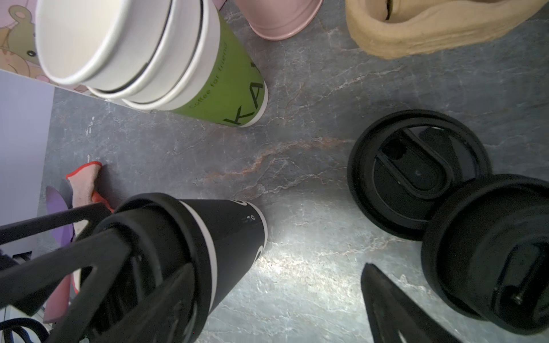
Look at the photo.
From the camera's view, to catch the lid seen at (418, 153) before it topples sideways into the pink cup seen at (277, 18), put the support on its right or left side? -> Left.
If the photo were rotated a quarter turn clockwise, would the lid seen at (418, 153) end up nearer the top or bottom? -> Bottom.
